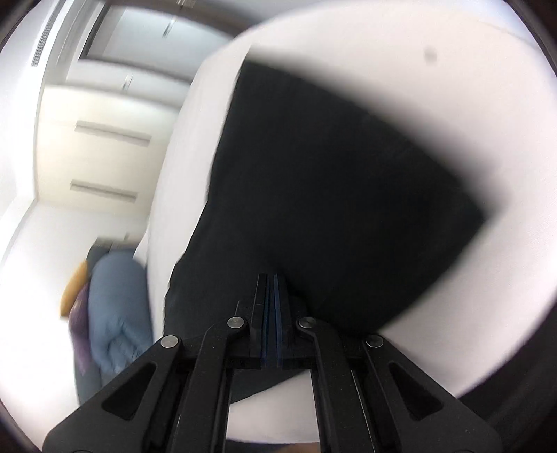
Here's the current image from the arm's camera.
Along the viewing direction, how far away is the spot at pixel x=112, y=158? approximately 72in
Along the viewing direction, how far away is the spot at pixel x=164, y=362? approximately 2in
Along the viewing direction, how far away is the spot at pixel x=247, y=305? approximately 4in
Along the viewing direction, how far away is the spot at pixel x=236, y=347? approximately 3in
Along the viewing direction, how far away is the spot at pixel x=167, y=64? approximately 67in
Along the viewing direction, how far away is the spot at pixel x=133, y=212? approximately 92in
